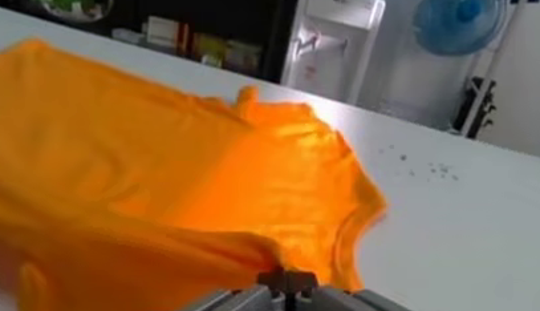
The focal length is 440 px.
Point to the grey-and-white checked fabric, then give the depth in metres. not in view
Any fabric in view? yep
